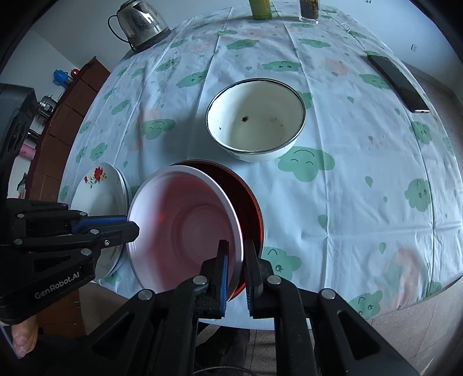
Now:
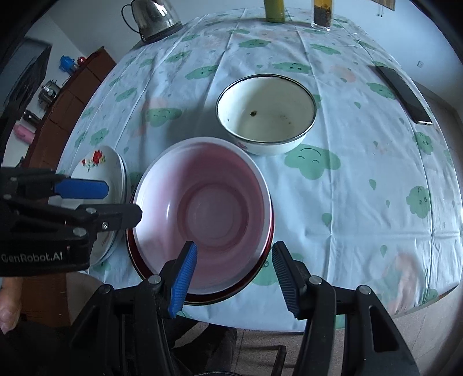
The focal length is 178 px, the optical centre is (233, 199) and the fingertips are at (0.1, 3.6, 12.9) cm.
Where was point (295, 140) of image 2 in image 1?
[286, 146]
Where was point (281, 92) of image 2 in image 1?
[270, 95]
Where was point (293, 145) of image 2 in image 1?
[286, 150]
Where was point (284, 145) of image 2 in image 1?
[275, 151]
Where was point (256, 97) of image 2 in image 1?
[246, 103]
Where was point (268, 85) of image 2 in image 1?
[257, 89]
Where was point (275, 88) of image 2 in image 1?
[263, 91]
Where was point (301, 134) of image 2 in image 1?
[291, 139]
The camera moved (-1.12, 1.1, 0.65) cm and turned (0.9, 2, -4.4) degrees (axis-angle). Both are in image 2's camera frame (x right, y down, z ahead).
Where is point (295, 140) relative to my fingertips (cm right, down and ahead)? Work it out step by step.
In image 1: (286, 146)
Lens distortion: too large to triangulate
Depth by eye ~ 14.8 cm
Right of the camera ~ 5.6 cm
Down from the camera ~ -5.3 cm
From the fingertips = (right, down, depth) - fingertips = (5.6, -5.3, 14.8) - (0.1, 3.6, 12.9) = (5.5, -8.9, 1.9) cm
If I closed now, would that point be between the fingertips? no
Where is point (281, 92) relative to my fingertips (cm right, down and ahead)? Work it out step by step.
In image 1: (270, 95)
Lens distortion: too large to triangulate
Depth by eye ~ 18.5 cm
Right of the camera ~ 6.0 cm
Down from the camera ~ -13.1 cm
From the fingertips = (right, down, depth) - fingertips = (6.0, -13.1, 18.5) - (0.1, 3.6, 12.9) = (5.9, -16.7, 5.6) cm
If I closed now, would that point be between the fingertips? no
